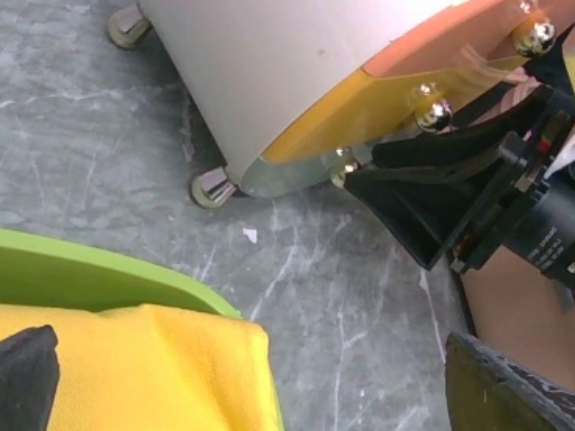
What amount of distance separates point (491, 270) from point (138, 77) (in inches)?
12.42

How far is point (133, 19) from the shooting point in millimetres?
465

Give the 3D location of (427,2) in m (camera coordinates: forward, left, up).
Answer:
(0.304, -0.061, 0.093)

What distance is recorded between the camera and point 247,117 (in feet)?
1.192

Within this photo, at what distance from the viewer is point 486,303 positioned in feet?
1.825

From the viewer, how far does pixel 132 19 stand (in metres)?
0.465

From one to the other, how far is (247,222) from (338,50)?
0.183m

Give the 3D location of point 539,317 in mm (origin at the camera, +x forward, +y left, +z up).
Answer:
(507, -190, -78)

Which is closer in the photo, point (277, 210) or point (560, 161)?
point (560, 161)

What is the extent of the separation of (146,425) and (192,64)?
0.211m

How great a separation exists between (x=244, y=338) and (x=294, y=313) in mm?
165

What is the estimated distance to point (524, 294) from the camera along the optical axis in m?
0.521

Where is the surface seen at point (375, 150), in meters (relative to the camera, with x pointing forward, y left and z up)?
(0.440, -0.057, 0.041)

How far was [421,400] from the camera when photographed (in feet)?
1.660

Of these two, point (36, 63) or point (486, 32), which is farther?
point (36, 63)

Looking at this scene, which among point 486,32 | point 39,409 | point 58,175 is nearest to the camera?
point 39,409

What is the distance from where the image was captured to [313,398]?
441 mm

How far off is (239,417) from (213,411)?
0.040 feet

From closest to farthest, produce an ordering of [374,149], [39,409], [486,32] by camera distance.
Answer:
[39,409] → [486,32] → [374,149]

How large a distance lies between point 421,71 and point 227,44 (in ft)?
0.332

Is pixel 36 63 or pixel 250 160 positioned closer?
pixel 250 160

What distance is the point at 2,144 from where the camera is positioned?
0.380 metres

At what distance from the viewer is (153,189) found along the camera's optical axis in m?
0.434
